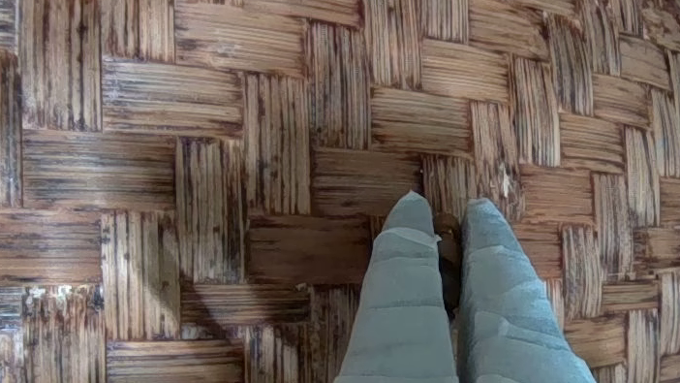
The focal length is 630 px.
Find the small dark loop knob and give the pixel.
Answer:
(448, 245)

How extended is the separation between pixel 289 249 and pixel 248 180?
0.016 m

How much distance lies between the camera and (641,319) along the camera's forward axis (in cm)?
16.3

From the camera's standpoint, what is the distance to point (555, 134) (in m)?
0.152

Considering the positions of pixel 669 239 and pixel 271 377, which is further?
pixel 669 239

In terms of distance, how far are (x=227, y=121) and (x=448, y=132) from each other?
1.91 inches

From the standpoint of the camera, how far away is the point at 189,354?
0.119 meters

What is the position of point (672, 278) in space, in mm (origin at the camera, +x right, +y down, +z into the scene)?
(93, 24, 167)

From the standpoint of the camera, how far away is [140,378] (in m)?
0.116

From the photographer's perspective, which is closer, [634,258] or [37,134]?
[37,134]

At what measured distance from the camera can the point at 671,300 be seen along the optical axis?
16.7 cm

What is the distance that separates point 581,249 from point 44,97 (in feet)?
0.404

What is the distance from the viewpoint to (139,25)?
12.0 cm

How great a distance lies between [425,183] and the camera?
0.453 feet

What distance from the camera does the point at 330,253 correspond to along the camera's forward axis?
0.428 feet

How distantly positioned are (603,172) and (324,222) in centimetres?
7.7

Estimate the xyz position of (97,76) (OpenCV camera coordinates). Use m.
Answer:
(-0.043, -0.020, 0.117)
